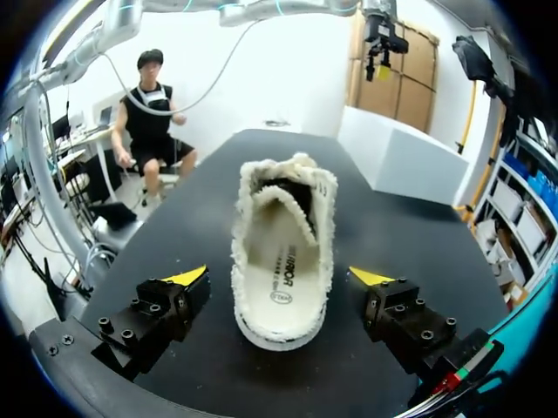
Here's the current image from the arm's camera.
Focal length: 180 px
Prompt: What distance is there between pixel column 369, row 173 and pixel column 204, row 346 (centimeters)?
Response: Approx. 42.4 centimeters.

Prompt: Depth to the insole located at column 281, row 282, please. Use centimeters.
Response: Approx. 14.5 centimeters.

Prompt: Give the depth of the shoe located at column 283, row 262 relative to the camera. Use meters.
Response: Approx. 0.163 meters.

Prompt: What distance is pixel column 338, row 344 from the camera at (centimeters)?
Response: Approx. 12.2 centimeters.

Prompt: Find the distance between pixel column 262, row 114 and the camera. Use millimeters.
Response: Approx. 1392 millimeters.

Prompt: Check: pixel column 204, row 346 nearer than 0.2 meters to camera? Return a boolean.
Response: True

